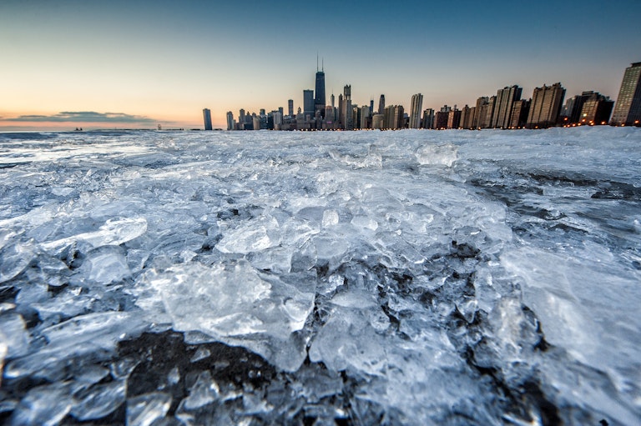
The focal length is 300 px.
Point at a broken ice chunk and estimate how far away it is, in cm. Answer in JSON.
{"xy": [230, 301], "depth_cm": 47.5}
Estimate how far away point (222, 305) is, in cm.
46.9
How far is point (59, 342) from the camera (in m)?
0.420
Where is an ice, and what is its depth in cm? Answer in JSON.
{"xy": [105, 234], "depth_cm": 70.3}
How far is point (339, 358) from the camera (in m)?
0.404
